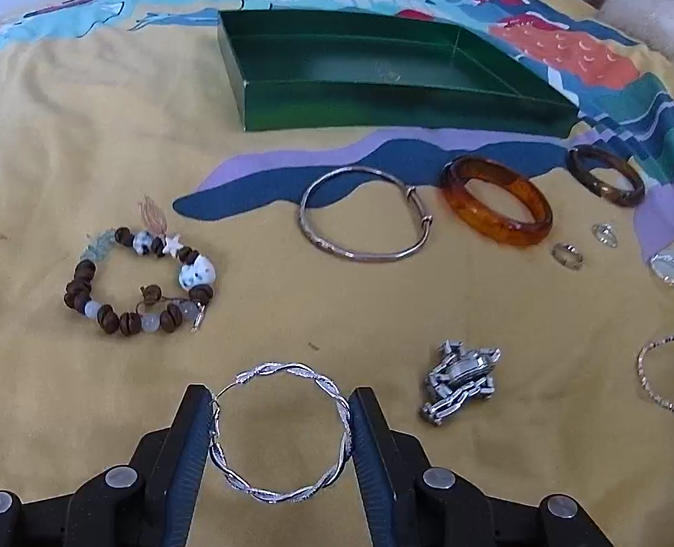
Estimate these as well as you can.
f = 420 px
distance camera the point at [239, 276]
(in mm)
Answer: 186 millimetres.
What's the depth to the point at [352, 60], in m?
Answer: 0.378 metres.
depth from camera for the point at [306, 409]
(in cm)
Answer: 14.7 centimetres.
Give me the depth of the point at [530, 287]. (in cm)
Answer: 20.2 centimetres.
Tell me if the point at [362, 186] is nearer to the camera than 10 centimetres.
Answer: No.
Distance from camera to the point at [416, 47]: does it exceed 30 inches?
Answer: No.
